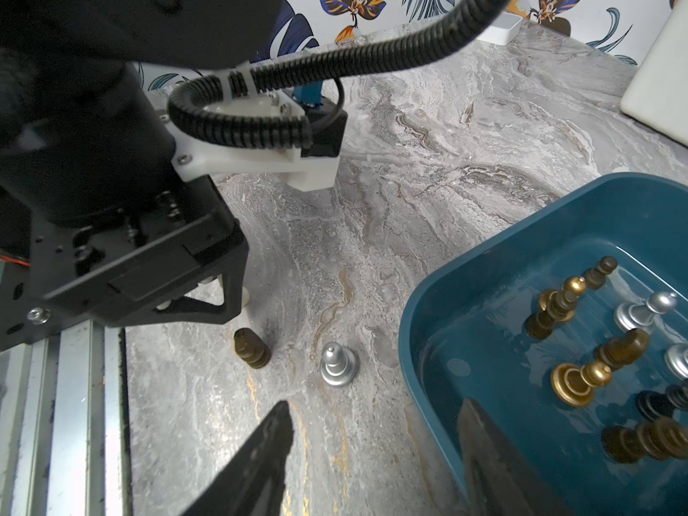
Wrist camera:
Prompt: lateral offset of the glossy teal storage box at pixel (681, 246) from the gripper fingers in cm? Use a full sentence.
Response: The sideways correction needed to align the end effector with the glossy teal storage box at pixel (681, 246) is 22.8 centimeters to the right.

Prompt: If the hand keeps moving straight where it points, how far until the fingertips are level with the glossy teal storage box at pixel (681, 246) in cm? Use a full sentence.
Response: Ignoring sideways offset, the glossy teal storage box at pixel (681, 246) is ahead of the fingertips along the approach axis by 13.6 centimeters.

